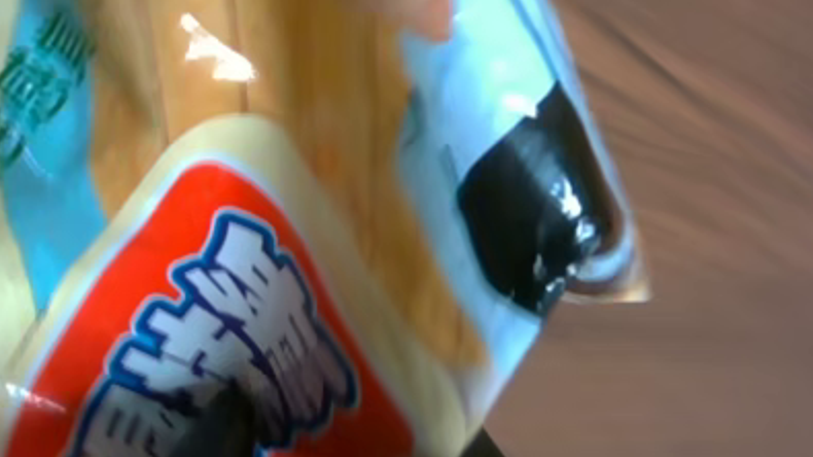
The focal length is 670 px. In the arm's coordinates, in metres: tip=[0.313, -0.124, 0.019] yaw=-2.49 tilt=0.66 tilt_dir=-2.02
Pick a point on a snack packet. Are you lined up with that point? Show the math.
Snack packet: at (132, 112)
Spot straight below the gripper: (215, 348)
Error right in the image ≈ -0.014 m
Error up in the image ≈ 0.042 m
Image right, in the arm's axes = (cos(yaw), sin(yaw)) = (cos(-2.49), sin(-2.49)) = (-0.795, -0.606)
Image up, in the arm's axes = (-sin(yaw), cos(yaw)) = (0.606, -0.795)
Move = error right × image right + error up × image up = -0.014 × (-0.795, -0.606) + 0.042 × (0.606, -0.795) = (0.037, -0.025) m
Target = tip + move = (0.313, -0.124) + (0.037, -0.025) = (0.350, -0.149) m
Length of the move = √(0.037² + (-0.025)²) = 0.045 m
Lined up (within 0.02 m)? 0.045 ≥ 0.02, so no
